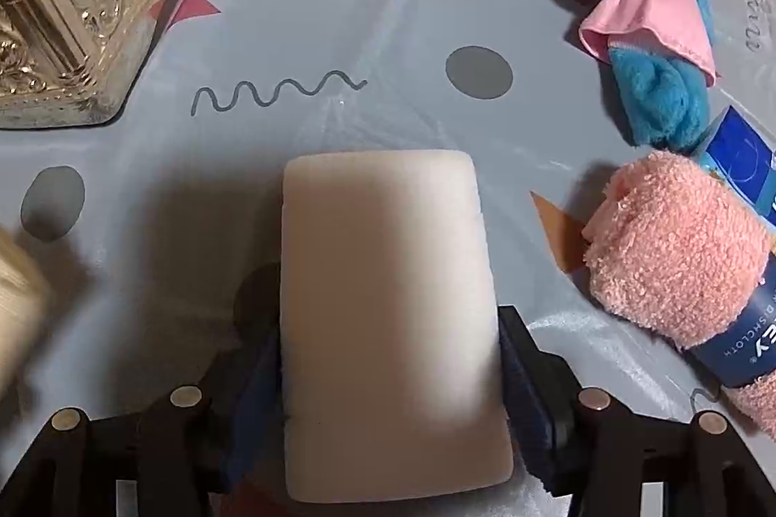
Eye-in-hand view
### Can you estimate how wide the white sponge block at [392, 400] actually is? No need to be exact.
roughly 52 mm

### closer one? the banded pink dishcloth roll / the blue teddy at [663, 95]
the banded pink dishcloth roll

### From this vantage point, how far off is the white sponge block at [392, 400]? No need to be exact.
roughly 89 mm

